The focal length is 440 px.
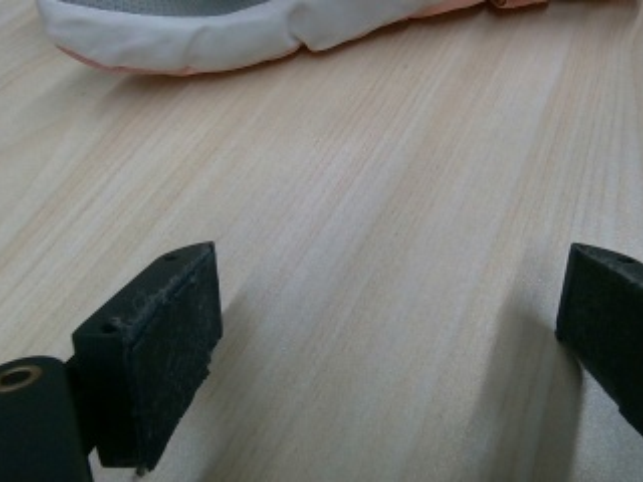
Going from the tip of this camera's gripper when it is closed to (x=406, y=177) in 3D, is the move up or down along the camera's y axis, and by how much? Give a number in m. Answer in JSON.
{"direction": "up", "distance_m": 0.026}

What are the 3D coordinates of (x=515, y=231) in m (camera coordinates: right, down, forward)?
(0.053, -0.002, 0.115)

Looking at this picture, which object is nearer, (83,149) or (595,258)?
(595,258)

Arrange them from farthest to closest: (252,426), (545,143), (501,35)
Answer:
(501,35) > (545,143) > (252,426)

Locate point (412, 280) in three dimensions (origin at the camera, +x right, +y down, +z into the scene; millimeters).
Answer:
(24, 10, 111)

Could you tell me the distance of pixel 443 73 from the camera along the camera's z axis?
0.143 m

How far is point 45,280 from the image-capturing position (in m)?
0.117

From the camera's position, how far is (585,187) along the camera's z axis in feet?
0.395

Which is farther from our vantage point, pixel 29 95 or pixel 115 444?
pixel 29 95

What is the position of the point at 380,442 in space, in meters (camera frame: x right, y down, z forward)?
(0.013, 0.044, 0.094)

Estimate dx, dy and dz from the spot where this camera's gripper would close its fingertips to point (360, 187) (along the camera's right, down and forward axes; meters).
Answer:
(-0.006, -0.023, 0.012)

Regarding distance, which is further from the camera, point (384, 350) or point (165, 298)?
point (384, 350)

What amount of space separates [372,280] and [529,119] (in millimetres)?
74

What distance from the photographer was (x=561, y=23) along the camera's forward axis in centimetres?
15.2

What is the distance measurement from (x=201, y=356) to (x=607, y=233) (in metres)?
0.107

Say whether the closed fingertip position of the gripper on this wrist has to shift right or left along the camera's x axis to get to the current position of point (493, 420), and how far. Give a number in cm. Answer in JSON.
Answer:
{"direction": "right", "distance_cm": 2.1}

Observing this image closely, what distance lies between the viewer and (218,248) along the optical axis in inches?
4.65

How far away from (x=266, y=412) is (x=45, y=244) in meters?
0.076

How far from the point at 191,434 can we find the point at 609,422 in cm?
9.3

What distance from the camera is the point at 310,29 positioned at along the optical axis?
0.470ft

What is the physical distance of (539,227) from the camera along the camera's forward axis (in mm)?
115

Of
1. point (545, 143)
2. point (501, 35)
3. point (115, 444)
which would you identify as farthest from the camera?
point (501, 35)

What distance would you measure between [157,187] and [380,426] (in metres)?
0.088

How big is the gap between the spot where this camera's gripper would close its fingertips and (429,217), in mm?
19

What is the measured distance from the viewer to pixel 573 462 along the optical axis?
90 mm

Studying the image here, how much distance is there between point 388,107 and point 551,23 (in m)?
0.074

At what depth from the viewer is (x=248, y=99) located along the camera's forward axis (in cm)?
14.2
